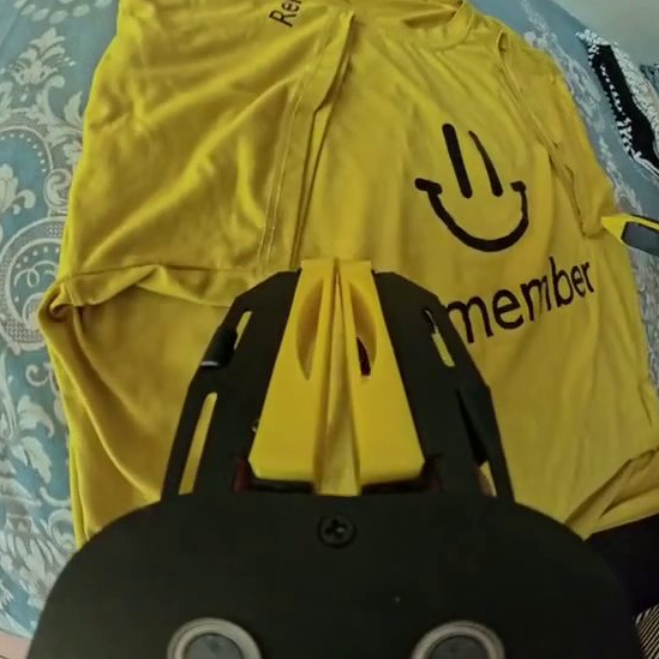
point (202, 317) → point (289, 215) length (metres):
0.096
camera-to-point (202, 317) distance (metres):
0.216
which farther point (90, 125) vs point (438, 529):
point (90, 125)
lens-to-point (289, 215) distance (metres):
0.237
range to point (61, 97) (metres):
0.184
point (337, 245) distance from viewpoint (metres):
0.250
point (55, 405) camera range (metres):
0.182
